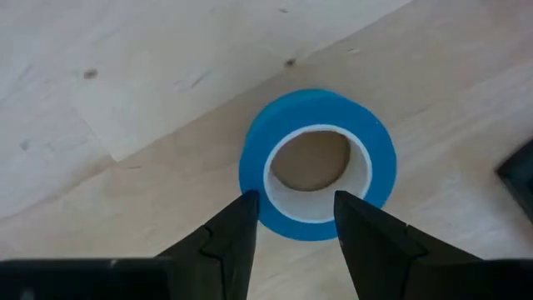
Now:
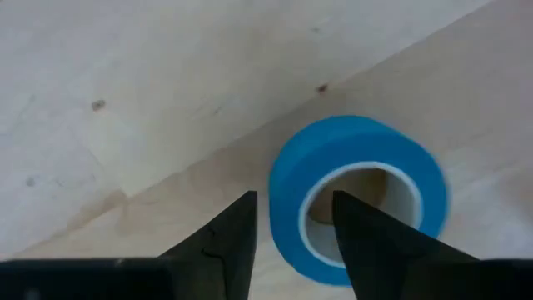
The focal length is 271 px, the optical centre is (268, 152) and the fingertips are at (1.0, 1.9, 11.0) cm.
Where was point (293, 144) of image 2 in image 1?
[263, 112]
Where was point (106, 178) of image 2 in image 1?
[95, 143]
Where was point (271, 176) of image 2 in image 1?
[244, 140]
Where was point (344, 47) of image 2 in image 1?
[308, 26]
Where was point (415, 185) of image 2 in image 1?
[365, 147]
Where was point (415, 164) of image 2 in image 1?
[366, 129]
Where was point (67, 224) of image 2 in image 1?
[58, 187]
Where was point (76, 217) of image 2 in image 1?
[66, 180]
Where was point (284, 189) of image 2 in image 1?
[251, 149]
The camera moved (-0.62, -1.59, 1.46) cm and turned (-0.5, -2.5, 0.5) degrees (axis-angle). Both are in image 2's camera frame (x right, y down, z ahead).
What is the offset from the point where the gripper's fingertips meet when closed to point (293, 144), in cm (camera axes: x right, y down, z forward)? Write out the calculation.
Same point in image 1: (263, 112)
Lens distortion: small
Without the rotation = (263, 112) rotated by (0.5, 2.5, -0.5) degrees = (274, 110)
Parallax in y = 110 − 144 = -34 px
Pixels from centre = 110 − 152 = -42 px
Depth = (focal length × move down − pixels from centre × move ahead) / parallax = (271 × (-1.59) − (-42) × 1.46) / (-34) = (-430.89 − (-61.32)) / (-34) = -369.57 / (-34) = 10.9 cm
Right of the camera = (x − centre x) × depth / focal length = (293 − 268) × 10.9 / 271 = 1.0 cm
Down from the camera = (y − centre y) × depth / focal length = (144 − 152) × 10.9 / 271 = -0.3 cm
From the fingertips = (right, down, depth) − fingertips = (1.0, -0.3, 10.9) − (1.0, 1.9, 11.0) = (0.0, -2.2, -0.1) cm
If I closed now, would that point be between the fingertips? no
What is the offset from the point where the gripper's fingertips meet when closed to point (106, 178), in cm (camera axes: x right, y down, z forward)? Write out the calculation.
Same point in image 1: (95, 143)
Lens distortion: small
Without the rotation = (95, 143) rotated by (0.5, 2.5, -0.5) degrees = (111, 142)
Parallax in y = 142 − 178 = -36 px
Pixels from centre = 142 − 152 = -10 px
Depth = (focal length × move down − pixels from centre × move ahead) / parallax = (271 × (-1.59) − (-10) × 1.46) / (-36) = (-430.89 − (-14.6)) / (-36) = -416.29 / (-36) = 11.6 cm
Right of the camera = (x − centre x) × depth / focal length = (106 − 268) × 11.6 / 271 = -6.9 cm
Down from the camera = (y − centre y) × depth / focal length = (178 − 152) × 11.6 / 271 = 1.1 cm
From the fingertips = (right, down, depth) − fingertips = (-6.9, 1.1, 11.6) − (1.0, 1.9, 11.0) = (-7.9, -0.8, 0.6) cm
If I closed now, would that point be between the fingertips? no
